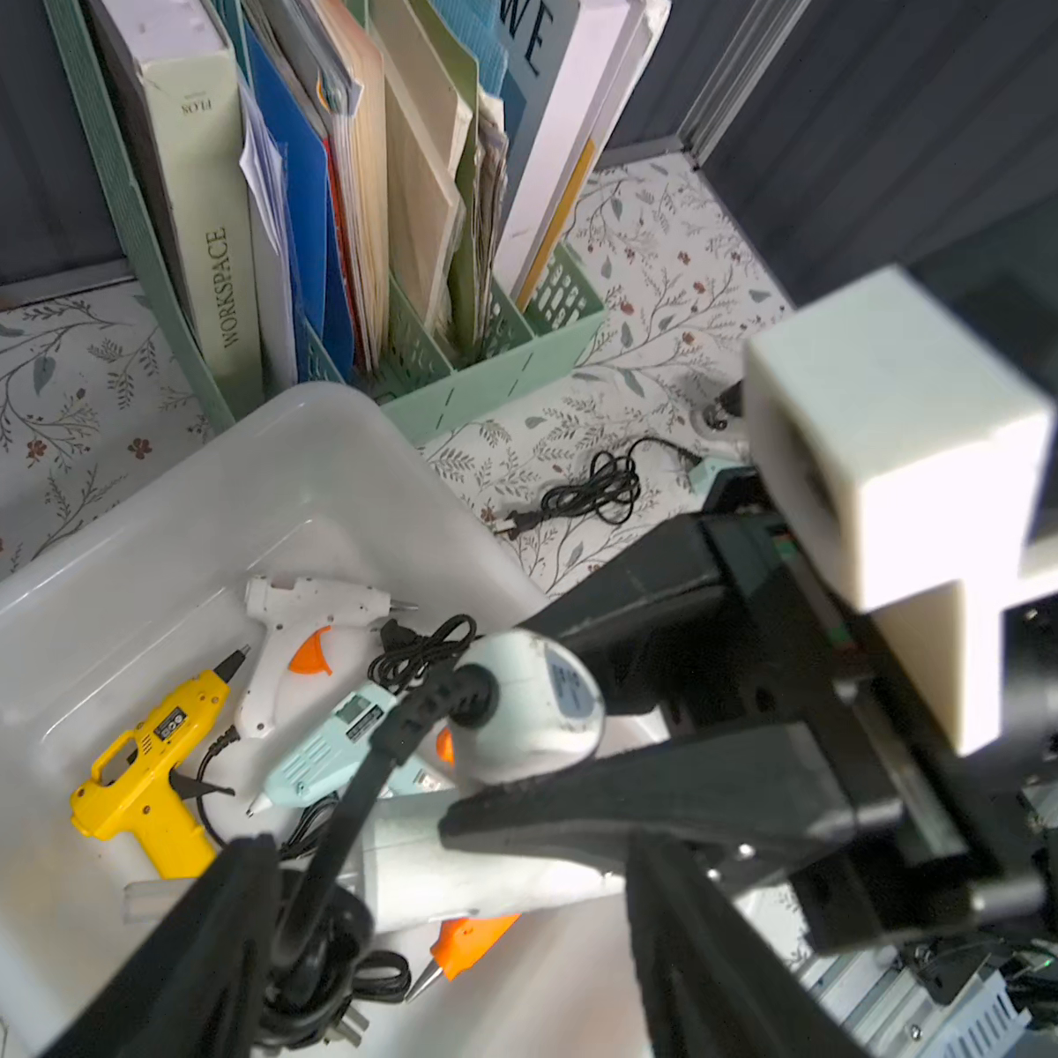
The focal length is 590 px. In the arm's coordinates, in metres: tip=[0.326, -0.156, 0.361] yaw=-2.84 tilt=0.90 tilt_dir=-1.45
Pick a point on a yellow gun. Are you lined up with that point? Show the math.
Yellow gun: pixel (130, 802)
Spot straight below the gripper: (403, 848)
Offset right in the image ≈ -0.121 m
Offset up in the image ≈ 0.009 m
Image right, in the arm's axes = (cos(yaw), sin(yaw)) = (cos(-2.84), sin(-2.84)) = (-0.955, -0.297)
Image up, in the arm's axes = (-sin(yaw), cos(yaw)) = (0.297, -0.955)
Move = offset right × image right + offset up × image up = -0.121 × (-0.955, -0.297) + 0.009 × (0.297, -0.955) = (0.118, 0.027) m
New position = tip + move = (0.326, -0.156) + (0.118, 0.027) = (0.444, -0.129) m
Length of the move = √(0.118² + 0.027²) = 0.121 m
Lined up (within 0.02 m)? 0.121 ≥ 0.02, so no
